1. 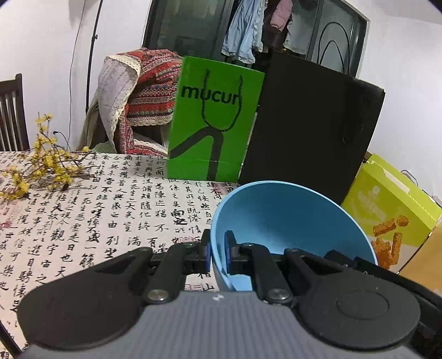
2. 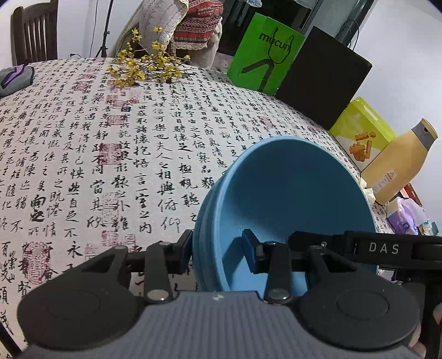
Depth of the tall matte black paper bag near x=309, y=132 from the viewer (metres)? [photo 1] Roughly 0.398 meters.
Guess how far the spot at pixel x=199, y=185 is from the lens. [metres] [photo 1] Roughly 0.474 meters.
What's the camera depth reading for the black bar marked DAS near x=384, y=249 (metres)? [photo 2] Its depth is about 0.107 meters.
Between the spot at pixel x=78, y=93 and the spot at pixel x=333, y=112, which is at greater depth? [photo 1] The more distant is the spot at pixel x=78, y=93.
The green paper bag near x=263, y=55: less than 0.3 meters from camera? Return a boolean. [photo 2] false
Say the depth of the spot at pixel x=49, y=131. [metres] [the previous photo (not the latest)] I'd say 1.106 meters.
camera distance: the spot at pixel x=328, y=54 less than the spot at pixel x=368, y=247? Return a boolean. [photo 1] false
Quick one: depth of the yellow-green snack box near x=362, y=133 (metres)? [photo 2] That's 0.598 meters.
